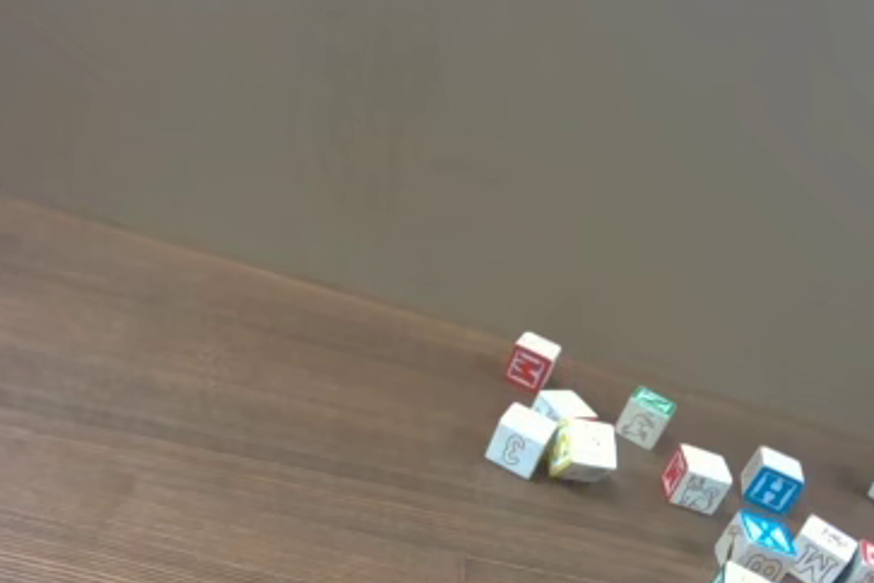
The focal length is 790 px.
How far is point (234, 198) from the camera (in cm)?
59.8
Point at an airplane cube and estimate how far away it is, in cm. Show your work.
Pixel: (699, 480)
Opposite edges: (667, 470), (729, 490)
Size in pixels = √((729 − 667)² + (490 − 470)²) = 65 px
True size ≈ 3.9 cm
Depth = focal length × true size ÷ size in pixels = 790 × 3.9 ÷ 65 = 47.4 cm
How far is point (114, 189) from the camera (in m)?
0.594
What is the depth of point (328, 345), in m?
0.546
